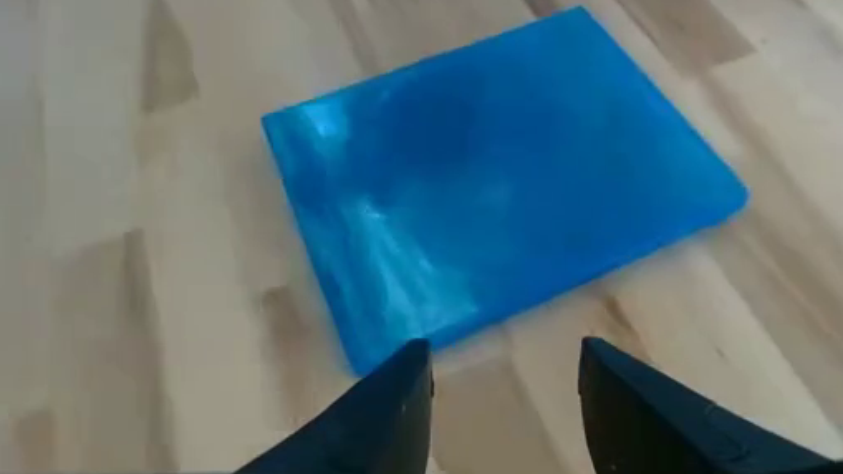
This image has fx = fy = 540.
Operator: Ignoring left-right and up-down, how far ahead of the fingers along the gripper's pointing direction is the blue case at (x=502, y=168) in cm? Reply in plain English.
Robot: Roughly 14.2 centimeters.
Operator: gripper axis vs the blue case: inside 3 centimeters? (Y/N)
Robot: Y
